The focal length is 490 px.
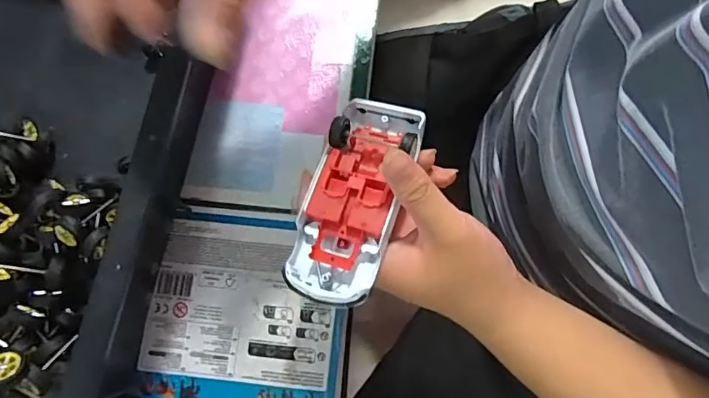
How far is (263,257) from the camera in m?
0.355

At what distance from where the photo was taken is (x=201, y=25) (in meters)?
0.214

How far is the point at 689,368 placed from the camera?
303 mm

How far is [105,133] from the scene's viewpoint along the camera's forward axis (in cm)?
37.4

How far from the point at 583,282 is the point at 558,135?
106 mm

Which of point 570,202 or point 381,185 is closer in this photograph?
point 381,185

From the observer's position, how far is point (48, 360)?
0.882ft

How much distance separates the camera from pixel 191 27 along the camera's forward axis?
0.697 feet

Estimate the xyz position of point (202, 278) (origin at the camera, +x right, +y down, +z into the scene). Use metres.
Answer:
(-0.110, 0.058, 0.352)

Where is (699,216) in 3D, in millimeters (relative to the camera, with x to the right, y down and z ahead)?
(180, 9, 253)

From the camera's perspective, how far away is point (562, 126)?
1.052 ft

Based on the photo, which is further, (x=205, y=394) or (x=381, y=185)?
(x=205, y=394)

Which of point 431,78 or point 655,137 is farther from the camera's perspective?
point 431,78

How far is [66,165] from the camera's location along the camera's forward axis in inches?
14.38

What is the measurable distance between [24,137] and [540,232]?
39.2 cm

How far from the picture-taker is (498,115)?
420 millimetres

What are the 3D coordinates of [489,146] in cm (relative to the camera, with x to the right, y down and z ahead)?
(11.8, -4.6, 42.3)

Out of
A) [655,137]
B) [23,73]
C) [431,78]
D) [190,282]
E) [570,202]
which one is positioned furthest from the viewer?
[431,78]

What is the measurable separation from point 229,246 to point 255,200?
0.127 ft

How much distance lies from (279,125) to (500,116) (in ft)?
0.615

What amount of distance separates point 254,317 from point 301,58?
0.202 metres

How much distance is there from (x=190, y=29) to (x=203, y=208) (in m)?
0.177

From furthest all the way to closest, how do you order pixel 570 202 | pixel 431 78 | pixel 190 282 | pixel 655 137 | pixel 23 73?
pixel 431 78
pixel 23 73
pixel 190 282
pixel 570 202
pixel 655 137
